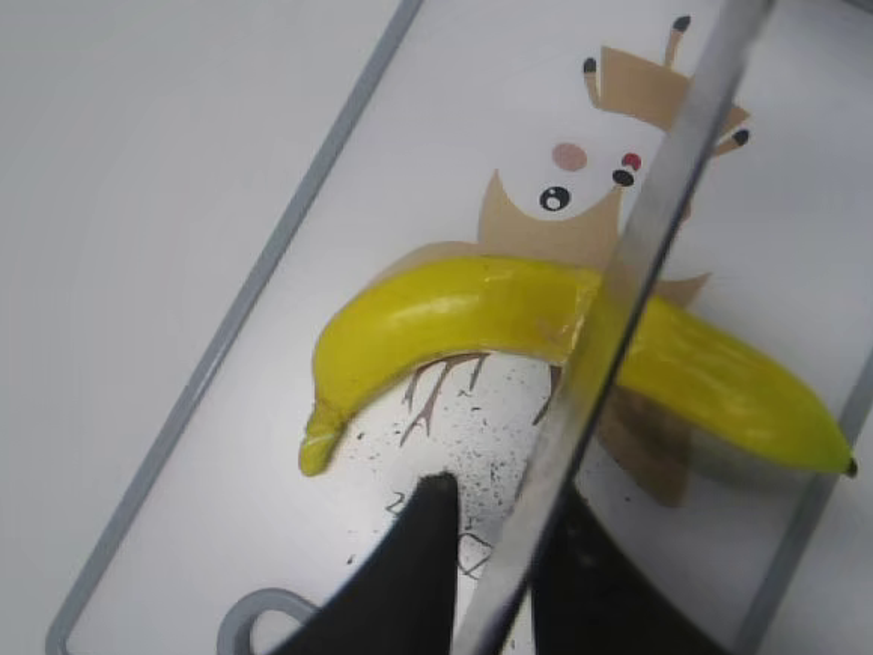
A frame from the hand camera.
Input: Estimate the camera's range to the banana located at 450,322.
[1] 819mm
[2] 448mm
[3] 245mm
[4] 1496mm
Output: 3
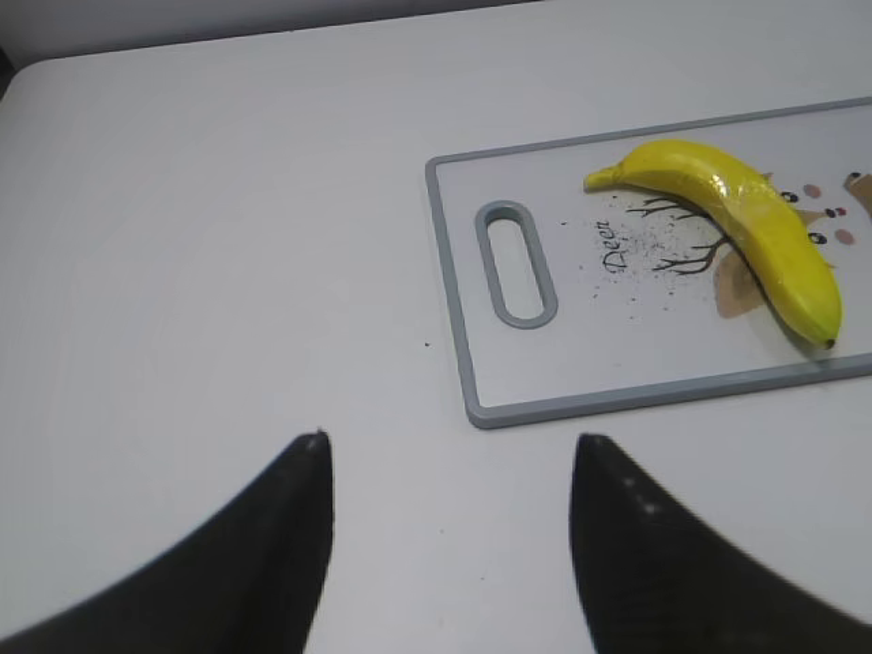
Input: Estimate the camera's range to the board located at 470,369.
[1] 393mm
[2] 656mm
[3] 142mm
[4] 236mm
Output: 1
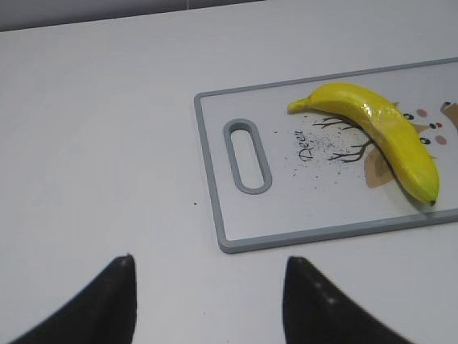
Input: Estimate the camera's range to the board located at 265,230.
[1] 381mm
[2] 186mm
Output: 1
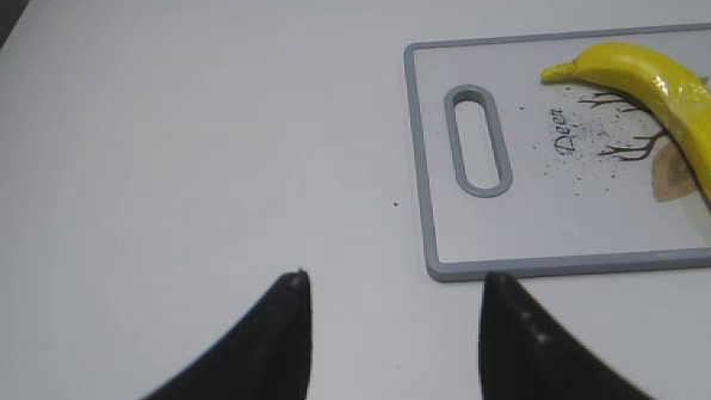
Input: Estimate the camera's range to the board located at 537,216.
[1] 395mm
[2] 189mm
Output: 1
